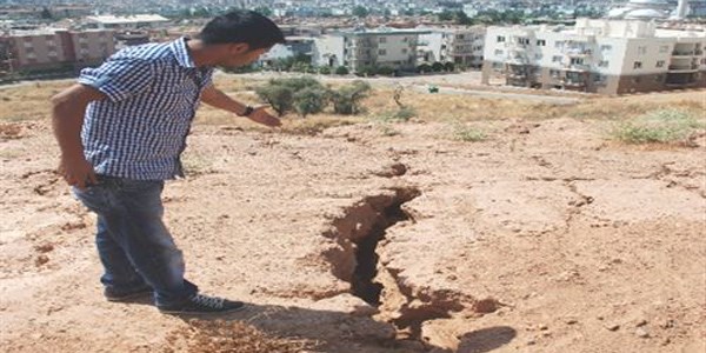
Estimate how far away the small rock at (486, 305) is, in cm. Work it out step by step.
Edge pixels: (472, 306), (500, 304)
Real span ≈ 14.8 cm
Span in the image = √((500 - 472)² + (306 - 304)²) = 28 px
Focal length ≈ 630 px
Depth = focal length × real span / span in the image = 630 × 14.8 / 28 = 333.0 cm
